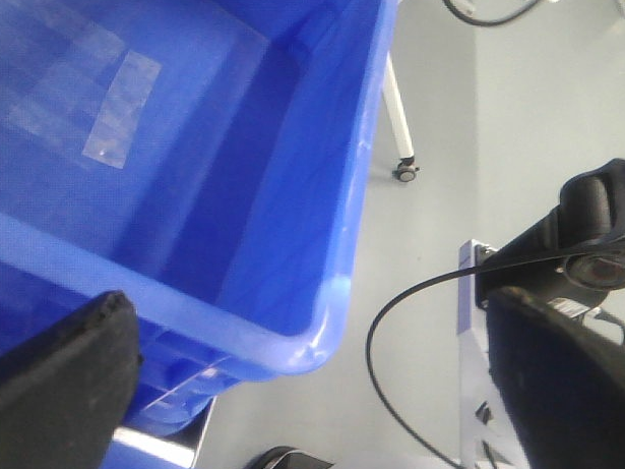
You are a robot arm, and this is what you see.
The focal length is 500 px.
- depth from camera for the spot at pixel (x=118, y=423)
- approx. 107 millimeters
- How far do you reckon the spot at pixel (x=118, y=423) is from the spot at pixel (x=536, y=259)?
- approx. 401 millimeters
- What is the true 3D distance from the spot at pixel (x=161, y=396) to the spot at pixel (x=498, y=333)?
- approx. 207 millimeters
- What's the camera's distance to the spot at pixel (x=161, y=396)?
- approx. 257 millimeters
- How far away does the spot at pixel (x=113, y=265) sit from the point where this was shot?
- approx. 178 millimeters
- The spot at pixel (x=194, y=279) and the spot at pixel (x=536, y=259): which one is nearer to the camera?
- the spot at pixel (x=194, y=279)
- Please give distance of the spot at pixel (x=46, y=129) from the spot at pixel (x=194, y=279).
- approx. 155 millimeters
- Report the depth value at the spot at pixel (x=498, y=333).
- approx. 94 millimeters
